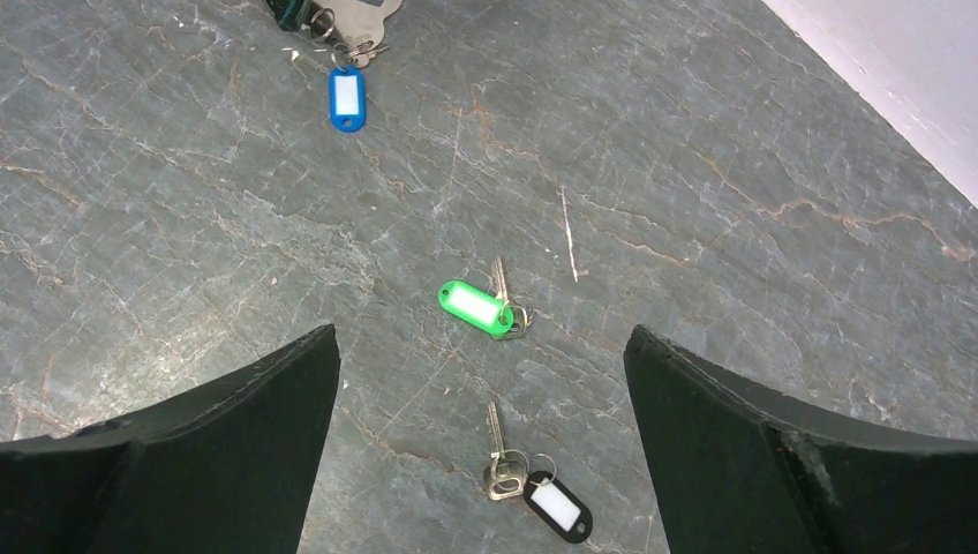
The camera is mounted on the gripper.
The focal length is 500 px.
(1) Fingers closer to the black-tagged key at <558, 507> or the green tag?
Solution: green tag
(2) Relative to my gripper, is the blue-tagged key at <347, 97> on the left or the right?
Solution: left
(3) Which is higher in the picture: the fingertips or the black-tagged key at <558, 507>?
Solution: the fingertips
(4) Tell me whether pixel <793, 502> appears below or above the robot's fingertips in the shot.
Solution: below
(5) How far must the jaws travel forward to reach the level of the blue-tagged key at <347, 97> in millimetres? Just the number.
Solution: 216
